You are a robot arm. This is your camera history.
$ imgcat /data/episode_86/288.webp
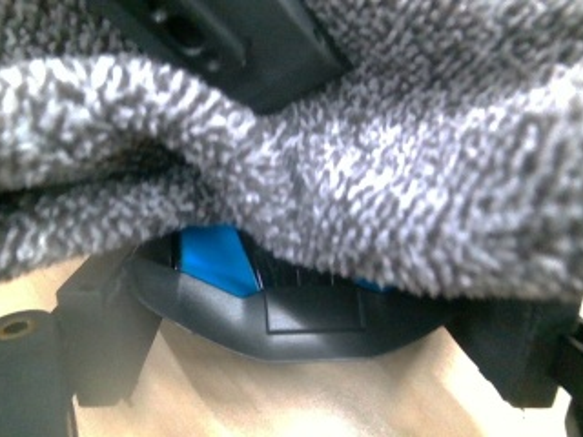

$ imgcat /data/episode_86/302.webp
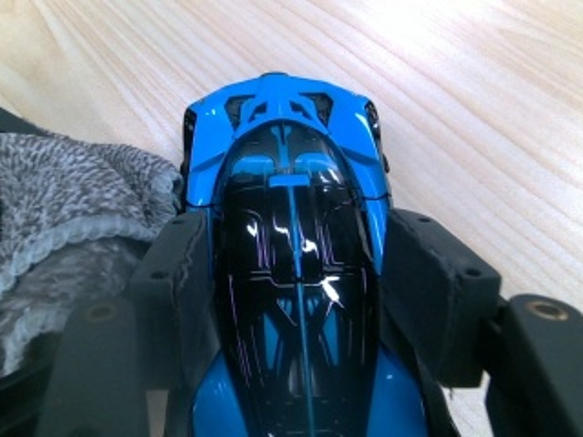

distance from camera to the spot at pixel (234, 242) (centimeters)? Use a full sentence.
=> The z-distance from the camera to the spot at pixel (234, 242) is 9.7 centimetres.
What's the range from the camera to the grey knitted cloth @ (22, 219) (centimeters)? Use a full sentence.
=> The depth at the grey knitted cloth @ (22, 219) is 9.0 centimetres.
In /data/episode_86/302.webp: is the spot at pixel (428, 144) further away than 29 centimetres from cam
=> No
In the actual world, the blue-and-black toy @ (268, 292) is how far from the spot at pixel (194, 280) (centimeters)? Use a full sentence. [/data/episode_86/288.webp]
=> distance from the blue-and-black toy @ (268, 292) to the spot at pixel (194, 280) is roughly 1.4 centimetres
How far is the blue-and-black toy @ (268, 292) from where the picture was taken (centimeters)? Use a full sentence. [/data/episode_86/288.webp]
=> Measured from the camera, the blue-and-black toy @ (268, 292) is 7.3 centimetres away.
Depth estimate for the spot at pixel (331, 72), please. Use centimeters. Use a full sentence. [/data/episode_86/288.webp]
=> From the lens, the spot at pixel (331, 72) is about 5.5 centimetres away.
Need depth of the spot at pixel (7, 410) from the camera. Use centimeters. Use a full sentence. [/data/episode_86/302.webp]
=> The depth of the spot at pixel (7, 410) is 5.1 centimetres.
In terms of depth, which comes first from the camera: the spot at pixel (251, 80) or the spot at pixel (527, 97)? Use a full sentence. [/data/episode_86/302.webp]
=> Comparing how far the spot at pixel (251, 80) and the spot at pixel (527, 97) are from the camera, the nearer is the spot at pixel (251, 80).
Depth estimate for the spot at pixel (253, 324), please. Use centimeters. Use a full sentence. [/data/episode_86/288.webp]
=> The spot at pixel (253, 324) lies at roughly 6.9 centimetres from the camera.
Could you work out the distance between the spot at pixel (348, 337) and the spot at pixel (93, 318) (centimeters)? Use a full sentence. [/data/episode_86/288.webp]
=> The direct distance between the spot at pixel (348, 337) and the spot at pixel (93, 318) works out to 4.4 centimetres.
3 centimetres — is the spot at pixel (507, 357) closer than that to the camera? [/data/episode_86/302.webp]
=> No
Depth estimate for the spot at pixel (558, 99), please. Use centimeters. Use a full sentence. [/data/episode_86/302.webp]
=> The distance between the lens and the spot at pixel (558, 99) is 17.6 centimetres.
